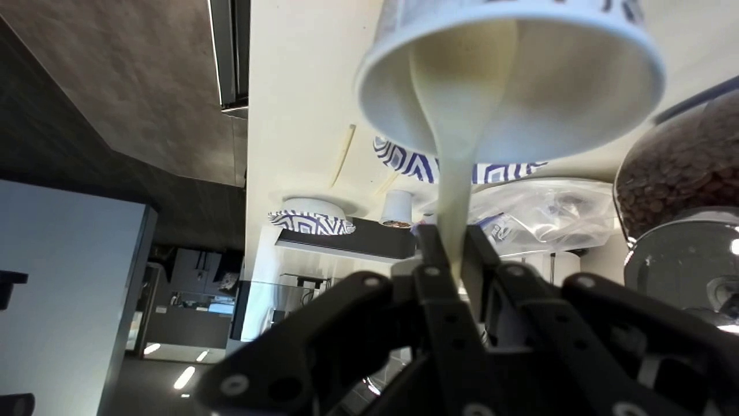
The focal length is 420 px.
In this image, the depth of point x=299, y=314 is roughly 10.5 centimeters.
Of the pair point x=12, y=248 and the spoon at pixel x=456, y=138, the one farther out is point x=12, y=248.
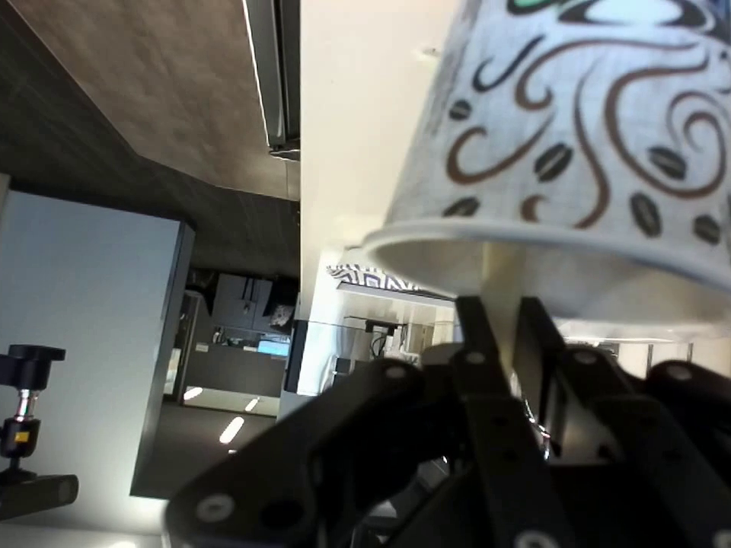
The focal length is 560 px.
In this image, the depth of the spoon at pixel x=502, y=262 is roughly 16.6 centimeters.
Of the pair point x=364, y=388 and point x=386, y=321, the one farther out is point x=386, y=321.
